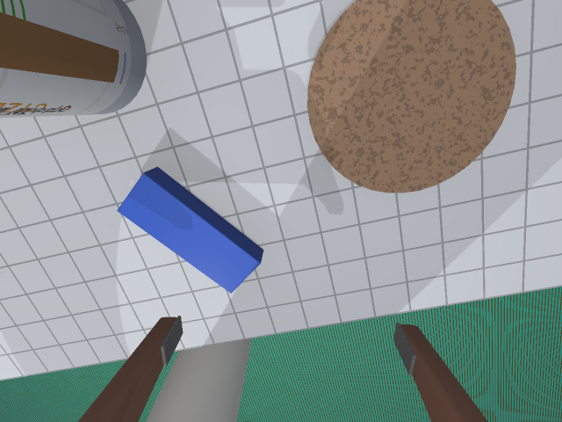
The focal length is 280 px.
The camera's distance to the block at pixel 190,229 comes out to 16 centimetres.
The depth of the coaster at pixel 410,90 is 14 centimetres.
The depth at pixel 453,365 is 111 centimetres.
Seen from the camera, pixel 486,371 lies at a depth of 111 centimetres.
